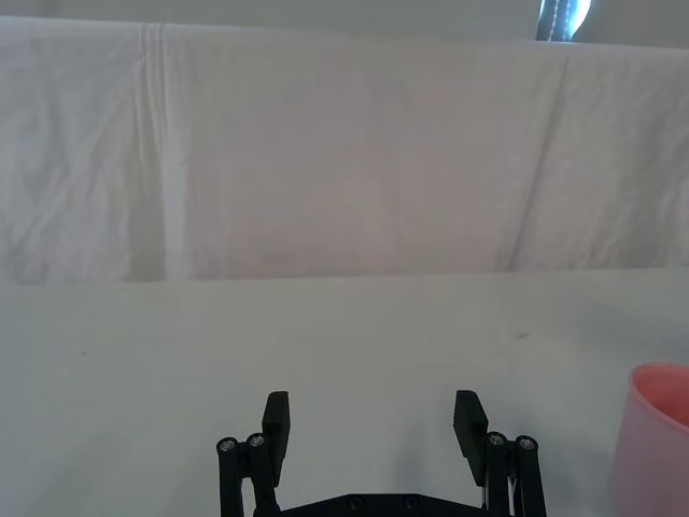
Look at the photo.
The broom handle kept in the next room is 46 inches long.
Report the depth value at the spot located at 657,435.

Roughly 0.242 metres from the viewpoint.

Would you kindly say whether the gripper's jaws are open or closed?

Open

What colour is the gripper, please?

Black

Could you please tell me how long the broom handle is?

46 inches

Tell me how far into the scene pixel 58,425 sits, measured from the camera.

About 0.336 metres from the camera.

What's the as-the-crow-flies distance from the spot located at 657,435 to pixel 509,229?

Just about 0.433 metres.

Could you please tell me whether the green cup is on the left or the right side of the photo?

It's on the right, but it's pink.

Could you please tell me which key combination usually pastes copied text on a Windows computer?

Ctrl+V

